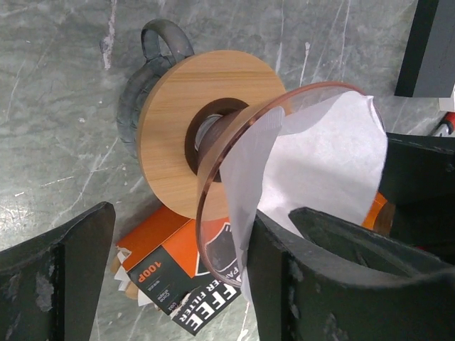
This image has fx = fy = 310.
Looking at the image, does the round wooden collar at pixel [220, 78] sit to the right of the end effector? True or false? True
If the gripper moves 220 millimeters in the direction it points, is it still short of the round wooden collar at pixel [220, 78], or not? True or false? False
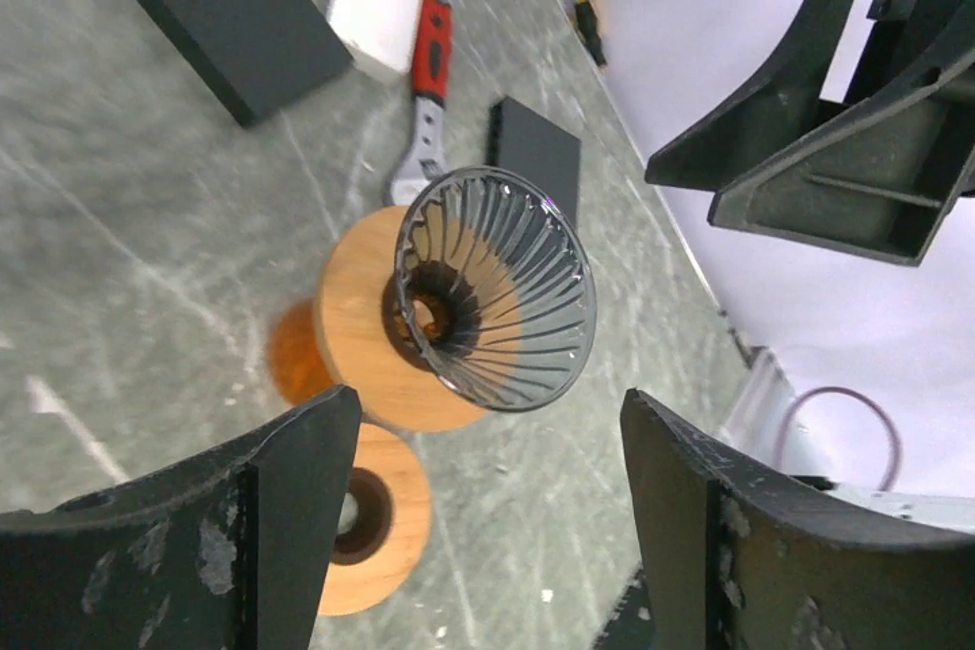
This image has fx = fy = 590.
Looking at the image, does the wrench at pixel [423, 161] sit to the right of the end effector? True or false? False
If the gripper moves 500 millimeters in the direction it points, is it still short of the wrench at pixel [423, 161], or not? True or false? False
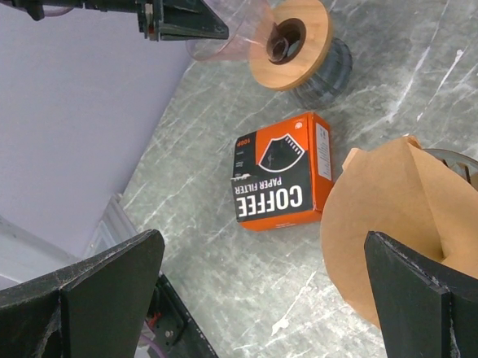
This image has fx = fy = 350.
Looking at the image, does the brown paper coffee filter at pixel [399, 195] sit to the right of the end effector? True or false? True
If the gripper moves 40 millimeters in the direction it points, is it still short of the brown paper coffee filter at pixel [399, 195], or not? True or false? True
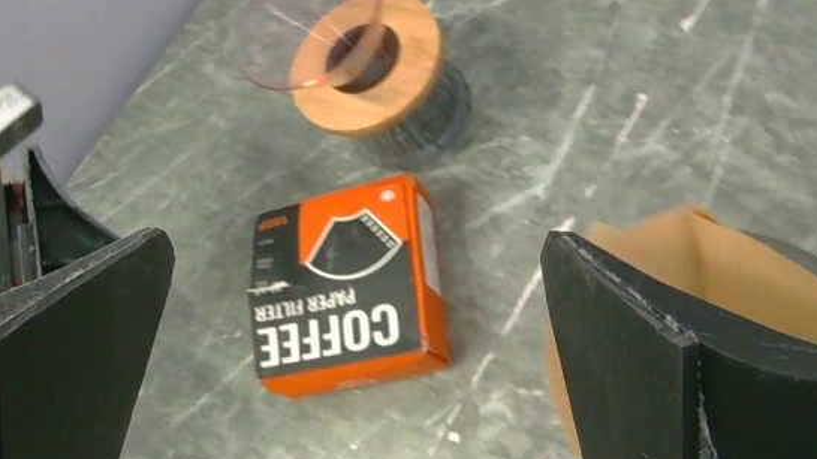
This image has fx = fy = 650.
Looking at the image, does the round wooden collar at pixel [353, 114] sit to the right of the end effector? True or false? False
If the gripper moves 560 millimeters in the direction it points, is it still short of the round wooden collar at pixel [353, 114], or not? True or false? False
